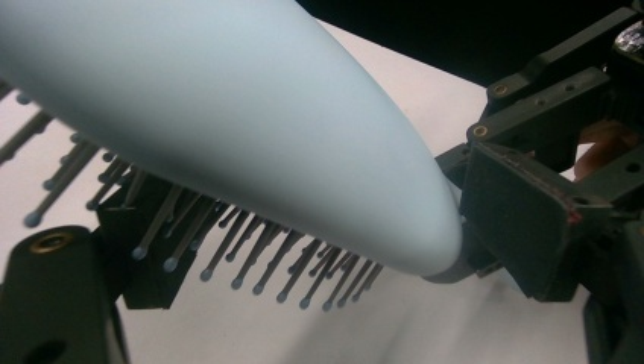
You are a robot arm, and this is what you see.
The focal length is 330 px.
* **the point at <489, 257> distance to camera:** 0.113 m.
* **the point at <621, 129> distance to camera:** 0.129 m.
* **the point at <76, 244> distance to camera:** 0.066 m.
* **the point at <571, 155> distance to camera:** 0.136 m.
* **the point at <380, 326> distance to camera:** 0.166 m.
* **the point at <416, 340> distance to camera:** 0.164 m.
